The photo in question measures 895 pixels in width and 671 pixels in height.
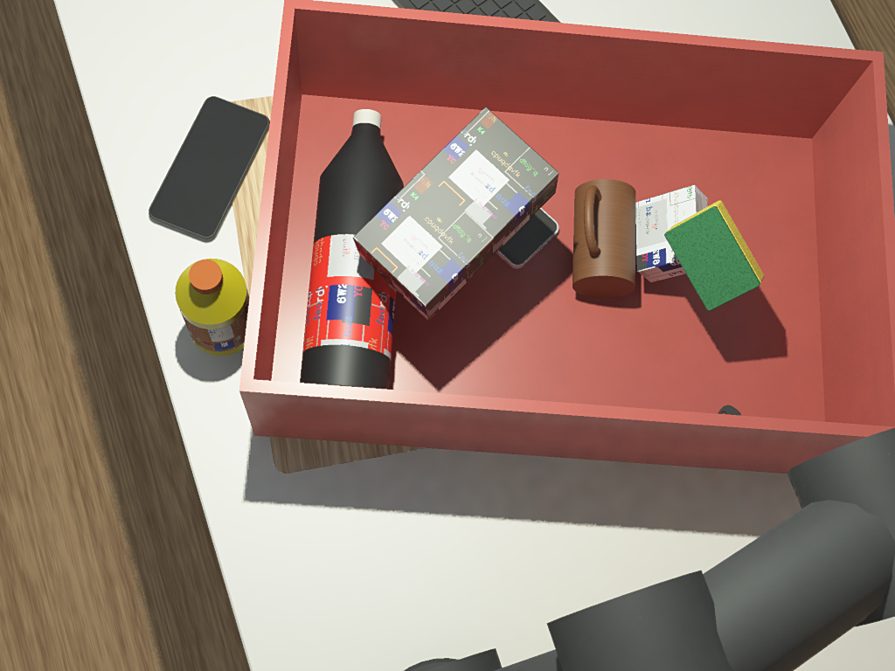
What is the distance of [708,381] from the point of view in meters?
1.25

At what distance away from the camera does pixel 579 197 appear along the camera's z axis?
4.104 feet

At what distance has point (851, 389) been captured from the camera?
1177 millimetres

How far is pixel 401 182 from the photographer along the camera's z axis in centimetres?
122.5

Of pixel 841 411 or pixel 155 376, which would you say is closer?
pixel 841 411

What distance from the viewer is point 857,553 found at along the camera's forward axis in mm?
795

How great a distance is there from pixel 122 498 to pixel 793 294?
1289mm

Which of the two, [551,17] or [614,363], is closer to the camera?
[614,363]

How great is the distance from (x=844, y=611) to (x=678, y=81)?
643 millimetres

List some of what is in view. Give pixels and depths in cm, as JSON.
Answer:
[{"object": "box", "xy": [655, 224], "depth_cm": 123.6}]

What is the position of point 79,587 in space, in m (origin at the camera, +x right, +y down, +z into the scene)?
(-0.634, 0.434, 2.039)

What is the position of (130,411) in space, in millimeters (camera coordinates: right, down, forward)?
(-573, 137, 2142)

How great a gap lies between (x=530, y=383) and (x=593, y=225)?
0.18 m

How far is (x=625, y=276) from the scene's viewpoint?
1.21 meters

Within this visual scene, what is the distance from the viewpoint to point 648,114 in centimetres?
131.3

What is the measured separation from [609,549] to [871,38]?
68.23 inches

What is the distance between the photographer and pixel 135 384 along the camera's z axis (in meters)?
2.16
